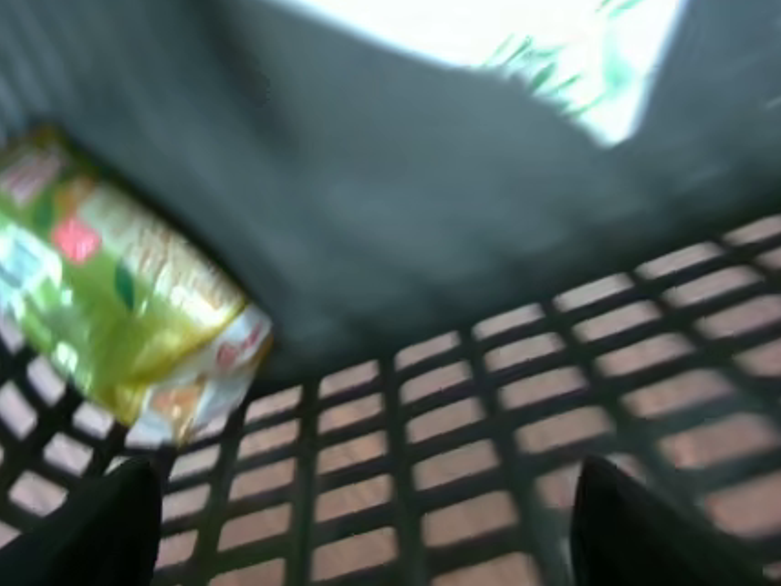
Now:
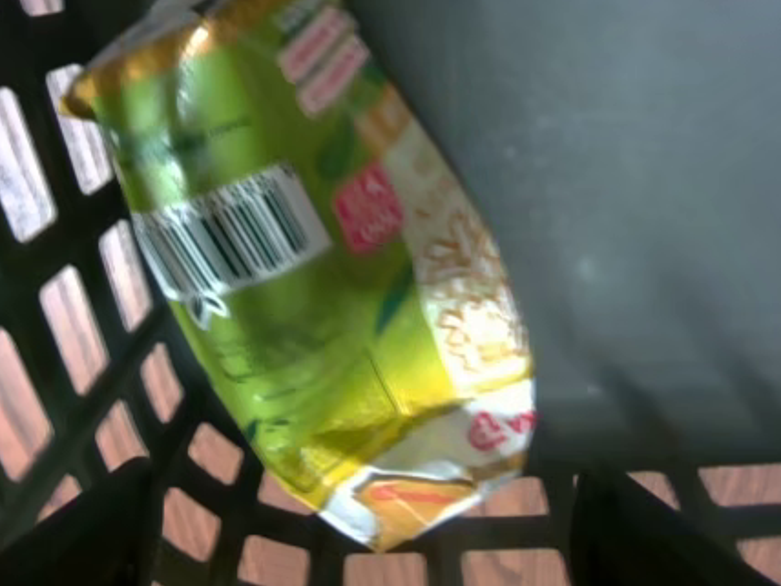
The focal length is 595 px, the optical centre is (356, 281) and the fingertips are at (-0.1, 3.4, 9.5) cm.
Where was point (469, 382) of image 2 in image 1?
[206, 326]
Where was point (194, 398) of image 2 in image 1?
[75, 388]
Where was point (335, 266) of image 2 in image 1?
[69, 270]
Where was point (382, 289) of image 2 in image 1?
[110, 278]
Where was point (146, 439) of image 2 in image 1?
[38, 408]
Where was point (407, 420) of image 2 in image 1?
[176, 357]
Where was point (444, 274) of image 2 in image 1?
[150, 263]
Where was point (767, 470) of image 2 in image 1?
[439, 338]
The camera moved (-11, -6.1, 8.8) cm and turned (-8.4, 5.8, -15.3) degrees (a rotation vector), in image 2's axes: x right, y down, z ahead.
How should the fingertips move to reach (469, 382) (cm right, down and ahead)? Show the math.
Match in image 1: (206, 326)
Lens distortion: small
Without the rotation = (206, 326) rotated by (8.4, -5.8, 15.3) degrees = (145, 189)
Shift in x = 145 − 469 = -324 px
Pixels from centre = 145 − 356 = -211 px
Depth = (focal length × move right − pixels from centre × move ahead) ÷ shift = (595 × (-11) − (-211) × 8.8) ÷ (-324) = (-6545 − (-1856.8)) ÷ (-324) = -4688.2 ÷ (-324) = 14.5 cm
Right of the camera = (x − centre x) × depth ÷ focal length = (469 − 356) × 14.5 ÷ 595 = 2.8 cm
Down from the camera = (y − centre y) × depth ÷ focal length = (382 − 281) × 14.5 ÷ 595 = 2.5 cm
Offset = (right, down, depth) − fingertips = (2.8, 2.5, 14.5) − (-0.1, 3.4, 9.5) = (2.9, -0.9, 5.0) cm
Between the fingers? no
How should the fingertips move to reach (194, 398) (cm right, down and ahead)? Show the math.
Match in image 1: (75, 388)
Lens distortion: small
Without the rotation = (75, 388) rotated by (8.4, -5.8, 15.3) degrees = (-8, 214)
Shift in x = -8 − 194 = -202 px
Pixels from centre = -8 − 356 = -364 px
Depth = (focal length × move right − pixels from centre × move ahead) ÷ shift = (595 × (-11) − (-364) × 8.8) ÷ (-202) = (-6545 − (-3203.2)) ÷ (-202) = -3341.8 ÷ (-202) = 16.5 cm
Right of the camera = (x − centre x) × depth ÷ focal length = (194 − 356) × 16.5 ÷ 595 = -4.5 cm
Down from the camera = (y − centre y) × depth ÷ focal length = (398 − 281) × 16.5 ÷ 595 = 3.2 cm
Offset = (right, down, depth) − fingertips = (-4.5, 3.2, 16.5) − (-0.1, 3.4, 9.5) = (-4.4, -0.2, 7.0) cm
Between the fingers? no
